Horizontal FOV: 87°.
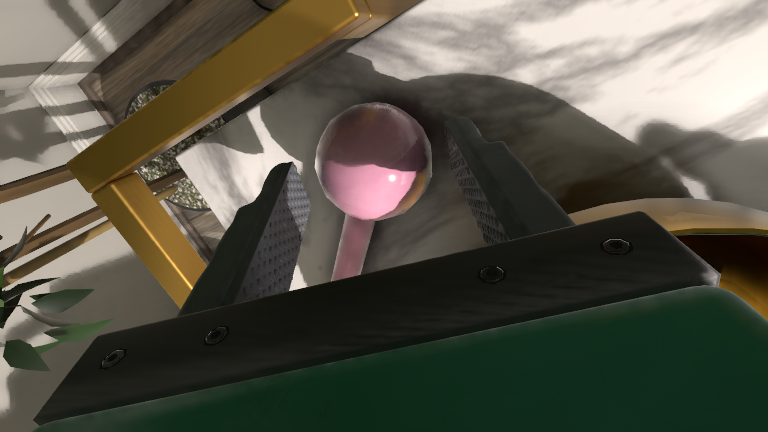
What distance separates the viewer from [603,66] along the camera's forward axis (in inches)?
6.86

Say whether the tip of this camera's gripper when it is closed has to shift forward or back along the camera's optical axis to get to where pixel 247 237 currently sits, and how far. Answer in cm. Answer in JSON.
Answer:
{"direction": "back", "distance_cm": 5.8}

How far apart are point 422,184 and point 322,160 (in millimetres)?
44

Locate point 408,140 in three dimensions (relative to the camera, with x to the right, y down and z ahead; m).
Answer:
(0.010, -0.031, 0.167)

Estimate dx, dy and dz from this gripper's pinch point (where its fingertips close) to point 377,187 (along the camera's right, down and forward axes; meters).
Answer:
(0.002, 0.012, -0.020)

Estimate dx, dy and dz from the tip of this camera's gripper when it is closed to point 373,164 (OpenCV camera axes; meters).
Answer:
(0.000, 0.003, -0.023)

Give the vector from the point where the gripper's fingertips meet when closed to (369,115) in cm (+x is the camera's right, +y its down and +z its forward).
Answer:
(-0.1, -1.8, -1.7)

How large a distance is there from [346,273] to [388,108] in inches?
3.78

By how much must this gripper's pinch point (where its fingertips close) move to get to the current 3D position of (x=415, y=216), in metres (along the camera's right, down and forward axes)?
(0.022, 0.023, 0.040)

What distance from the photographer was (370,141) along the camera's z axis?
162 millimetres

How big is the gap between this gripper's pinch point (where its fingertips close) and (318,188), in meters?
0.057

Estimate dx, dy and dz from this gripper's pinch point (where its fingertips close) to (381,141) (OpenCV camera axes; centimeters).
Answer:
(0.4, -0.7, -2.3)

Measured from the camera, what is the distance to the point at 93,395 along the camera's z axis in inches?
2.69

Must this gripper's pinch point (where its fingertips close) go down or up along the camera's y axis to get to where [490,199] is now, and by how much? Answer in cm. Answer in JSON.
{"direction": "down", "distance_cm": 1.9}

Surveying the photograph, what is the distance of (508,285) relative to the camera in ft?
0.215

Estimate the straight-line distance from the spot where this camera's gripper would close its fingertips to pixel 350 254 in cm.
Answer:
5.5

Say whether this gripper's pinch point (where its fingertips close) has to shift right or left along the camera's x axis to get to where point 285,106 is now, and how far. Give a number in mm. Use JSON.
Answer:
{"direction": "left", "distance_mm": 48}

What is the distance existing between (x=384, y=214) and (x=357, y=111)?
46 millimetres

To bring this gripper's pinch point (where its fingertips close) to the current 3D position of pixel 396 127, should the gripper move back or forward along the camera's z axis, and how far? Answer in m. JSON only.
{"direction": "back", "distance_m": 0.019}

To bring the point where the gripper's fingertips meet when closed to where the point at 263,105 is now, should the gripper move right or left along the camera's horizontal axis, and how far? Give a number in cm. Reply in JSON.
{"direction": "left", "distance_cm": 6.0}
